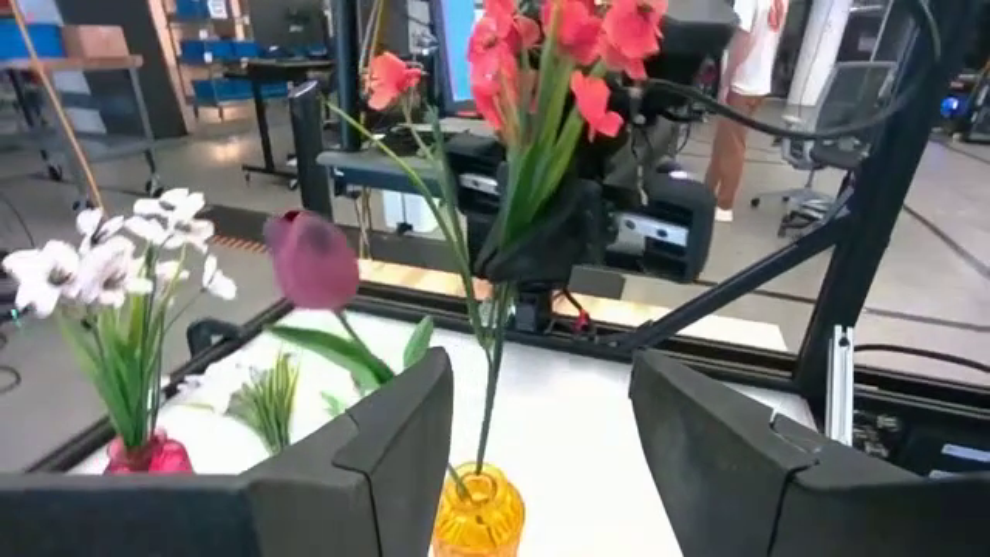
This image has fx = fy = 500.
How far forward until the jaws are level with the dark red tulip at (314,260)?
9.6 cm
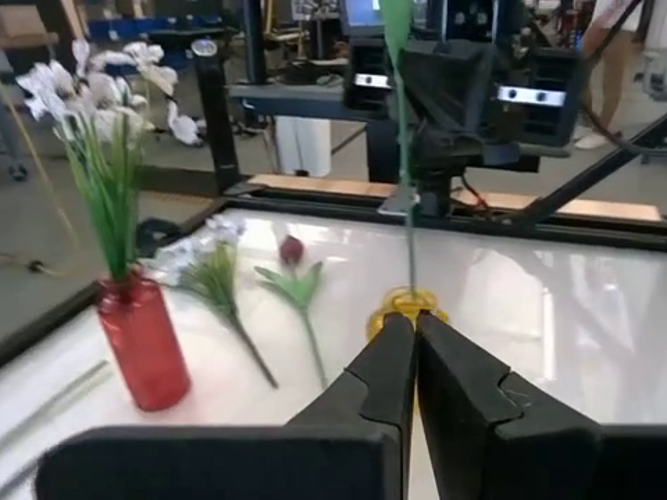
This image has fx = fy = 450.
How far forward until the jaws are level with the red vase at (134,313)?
22.6 cm
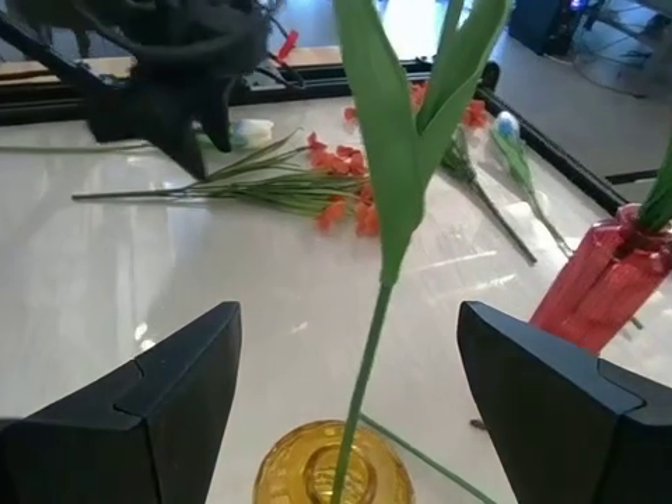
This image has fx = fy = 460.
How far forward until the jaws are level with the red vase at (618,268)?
15.9 cm
